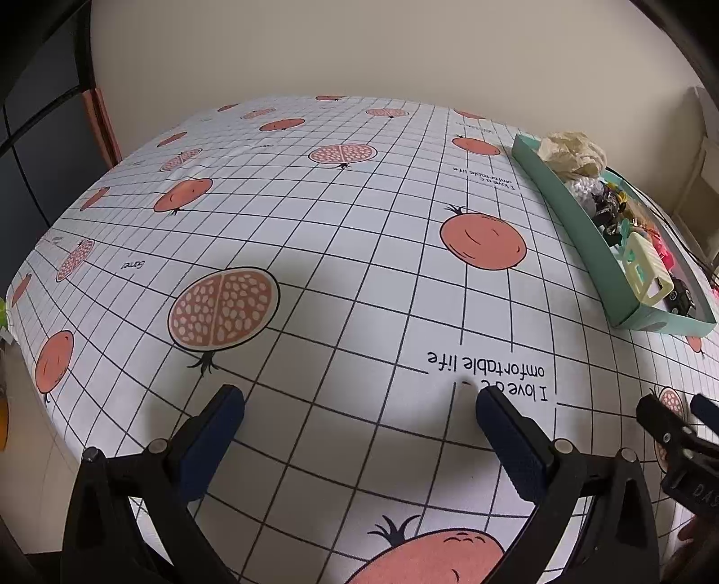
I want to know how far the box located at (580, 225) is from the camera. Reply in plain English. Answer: Depth: 17.2 cm.
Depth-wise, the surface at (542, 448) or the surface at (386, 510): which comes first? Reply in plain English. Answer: The surface at (542, 448), it seems.
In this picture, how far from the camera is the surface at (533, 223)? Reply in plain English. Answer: I'd say 19.8 cm.
